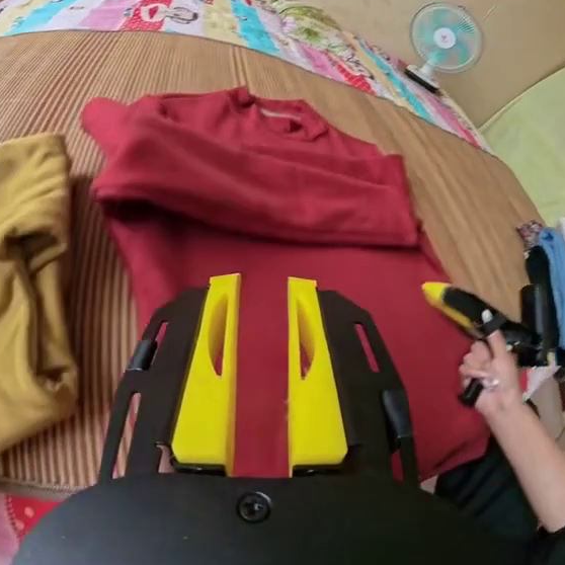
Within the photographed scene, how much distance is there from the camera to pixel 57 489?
13.7 centimetres

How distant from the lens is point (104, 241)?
0.25 metres

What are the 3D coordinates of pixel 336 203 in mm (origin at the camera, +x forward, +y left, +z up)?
(361, -71, 103)

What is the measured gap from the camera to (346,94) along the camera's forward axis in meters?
0.68

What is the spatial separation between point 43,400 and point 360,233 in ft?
1.22

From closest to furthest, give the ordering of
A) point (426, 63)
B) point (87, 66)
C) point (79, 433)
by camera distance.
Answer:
1. point (79, 433)
2. point (87, 66)
3. point (426, 63)

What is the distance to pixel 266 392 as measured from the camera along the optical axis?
9.50 inches

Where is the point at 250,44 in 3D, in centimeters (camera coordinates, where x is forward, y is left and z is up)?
(62.7, 8.0, 66.4)

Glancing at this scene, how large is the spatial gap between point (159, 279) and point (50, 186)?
0.13 meters

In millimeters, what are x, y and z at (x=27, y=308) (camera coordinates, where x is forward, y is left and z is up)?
(150, 178, -18)

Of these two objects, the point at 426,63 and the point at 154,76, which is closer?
the point at 154,76

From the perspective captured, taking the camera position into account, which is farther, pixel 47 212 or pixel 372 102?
pixel 372 102

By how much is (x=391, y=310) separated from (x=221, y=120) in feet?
1.20

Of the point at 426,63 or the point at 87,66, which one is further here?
the point at 426,63

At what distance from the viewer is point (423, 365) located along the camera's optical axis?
0.33 m

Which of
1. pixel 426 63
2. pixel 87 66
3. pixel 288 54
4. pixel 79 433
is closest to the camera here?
pixel 79 433

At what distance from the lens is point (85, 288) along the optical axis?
0.725 feet

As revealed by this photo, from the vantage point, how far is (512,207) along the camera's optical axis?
85.7 centimetres

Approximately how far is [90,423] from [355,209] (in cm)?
37.6

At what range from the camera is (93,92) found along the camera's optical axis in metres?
0.33

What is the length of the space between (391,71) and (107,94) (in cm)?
128.7

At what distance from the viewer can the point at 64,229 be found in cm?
18.4

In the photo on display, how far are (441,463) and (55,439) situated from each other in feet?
1.38
